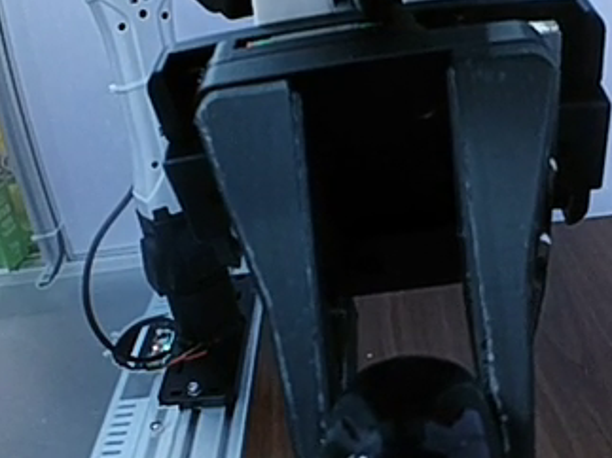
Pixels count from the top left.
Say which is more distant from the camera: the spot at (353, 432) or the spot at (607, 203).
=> Ranking the spot at (353, 432) and the spot at (607, 203) by depth, the farther comes out as the spot at (607, 203).
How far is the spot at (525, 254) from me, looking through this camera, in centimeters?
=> The z-distance from the camera to the spot at (525, 254) is 9.5 centimetres.
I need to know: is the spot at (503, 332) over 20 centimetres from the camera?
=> no
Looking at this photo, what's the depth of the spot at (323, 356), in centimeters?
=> The camera depth at the spot at (323, 356) is 9.5 centimetres.
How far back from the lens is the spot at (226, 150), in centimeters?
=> Measured from the camera, the spot at (226, 150) is 11.6 centimetres away.
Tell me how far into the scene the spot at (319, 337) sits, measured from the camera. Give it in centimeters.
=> The spot at (319, 337) lies at roughly 9.7 centimetres from the camera.
